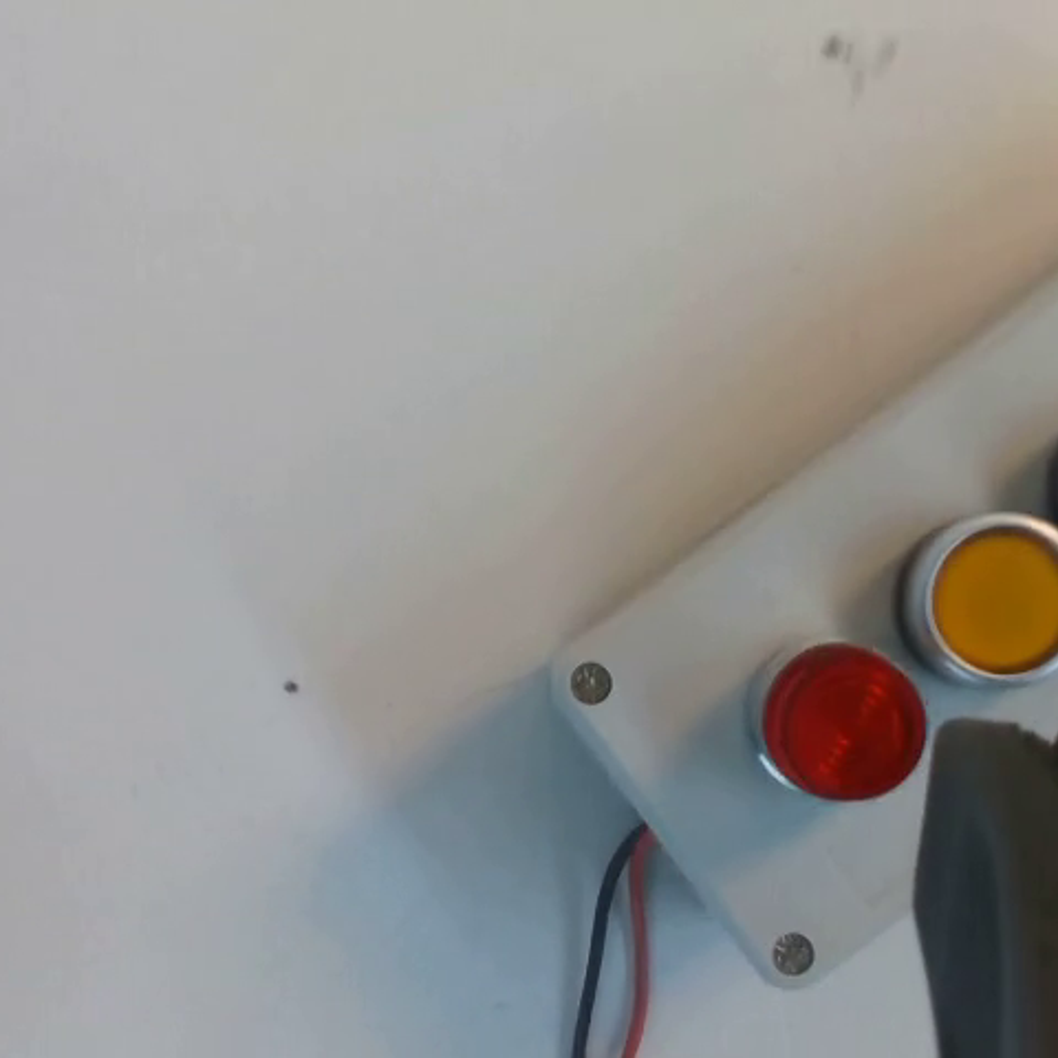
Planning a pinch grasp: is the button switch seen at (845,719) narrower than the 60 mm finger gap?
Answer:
Yes
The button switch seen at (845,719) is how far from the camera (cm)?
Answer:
21.7
